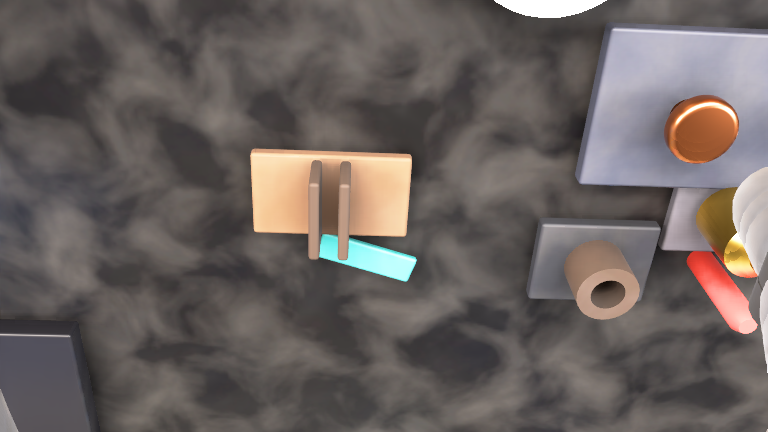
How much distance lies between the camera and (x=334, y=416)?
513mm

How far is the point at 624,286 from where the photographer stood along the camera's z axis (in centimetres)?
41.2

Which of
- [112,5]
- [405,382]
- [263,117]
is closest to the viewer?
[112,5]

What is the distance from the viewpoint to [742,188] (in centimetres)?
16.2

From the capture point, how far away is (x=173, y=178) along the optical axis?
0.41m

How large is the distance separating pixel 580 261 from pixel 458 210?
0.08 m

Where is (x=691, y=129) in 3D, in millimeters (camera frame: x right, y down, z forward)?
(155, -44, 366)

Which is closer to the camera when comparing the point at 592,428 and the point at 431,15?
the point at 431,15

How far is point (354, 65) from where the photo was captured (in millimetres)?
384

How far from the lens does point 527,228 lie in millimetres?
438

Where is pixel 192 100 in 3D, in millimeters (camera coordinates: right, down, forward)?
(-103, -62, 391)

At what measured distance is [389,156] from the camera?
0.41m

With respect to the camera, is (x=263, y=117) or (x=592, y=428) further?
(x=592, y=428)

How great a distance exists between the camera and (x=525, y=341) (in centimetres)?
48.3

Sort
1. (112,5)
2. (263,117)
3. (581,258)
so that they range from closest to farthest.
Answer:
(112,5)
(263,117)
(581,258)

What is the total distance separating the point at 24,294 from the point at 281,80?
21.9 cm

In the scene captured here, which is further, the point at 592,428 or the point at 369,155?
the point at 592,428

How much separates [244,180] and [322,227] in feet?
0.17

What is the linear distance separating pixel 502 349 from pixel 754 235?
0.35 m

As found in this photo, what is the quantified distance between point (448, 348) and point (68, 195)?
25.5 centimetres

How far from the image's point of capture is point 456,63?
0.39 metres

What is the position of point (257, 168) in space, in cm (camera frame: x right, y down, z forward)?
(-7.1, -2.6, 40.4)

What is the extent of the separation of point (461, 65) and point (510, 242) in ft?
0.39
